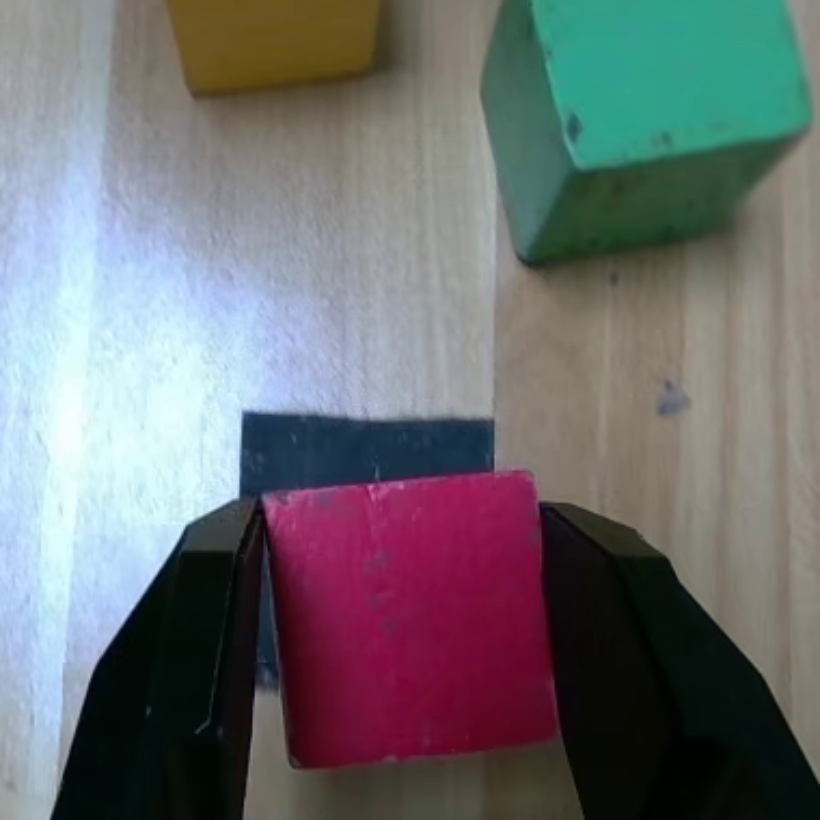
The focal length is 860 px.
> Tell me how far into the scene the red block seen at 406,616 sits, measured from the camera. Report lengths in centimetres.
11.8 centimetres.
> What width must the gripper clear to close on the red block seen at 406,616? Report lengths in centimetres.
3.7 centimetres.
